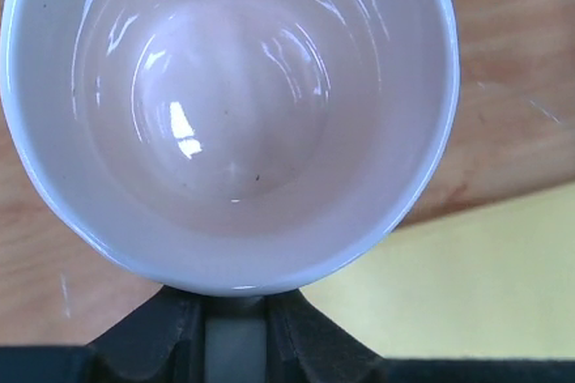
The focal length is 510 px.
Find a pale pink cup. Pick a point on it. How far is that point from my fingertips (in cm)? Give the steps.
Where the fingertips would meet: at (236, 269), depth ≈ 14.9 cm
Pale pink cup: at (229, 76), depth ≈ 13.1 cm
Ahead = object depth - fingertip depth = 13.1 - 14.9 = -1.8 cm
Right of the fingertips ≈ -0.2 cm
Down from the fingertips ≈ -5.2 cm
Total distance = √(ahead² + right² + down²) = √((-1.8)² + (-0.2)² + (-5.2)²) = 5.5 cm
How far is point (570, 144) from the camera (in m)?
0.274
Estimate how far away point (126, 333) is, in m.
0.088
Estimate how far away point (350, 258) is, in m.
0.104
